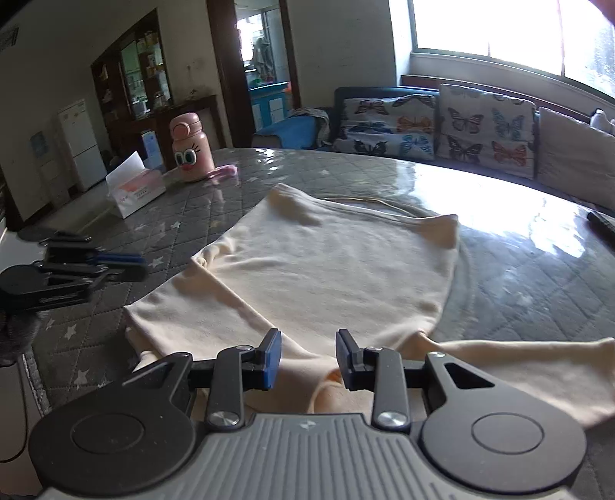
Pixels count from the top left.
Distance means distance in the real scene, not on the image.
Distance, the spot at pixel (298, 77) to the spot at pixel (546, 213)? Don't use digits. Answer: two hundred sixteen centimetres
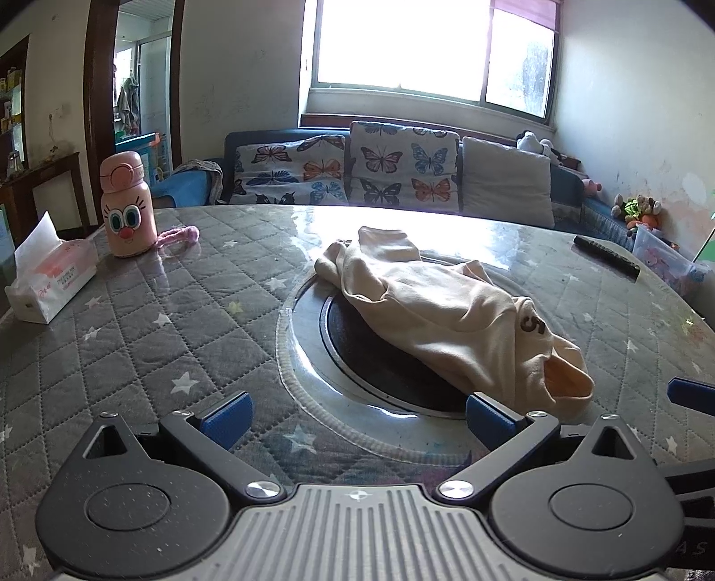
Distance, the spot at pixel (441, 363) to the spot at pixel (325, 66)? Don't use digits. Answer: two hundred seventy-six centimetres
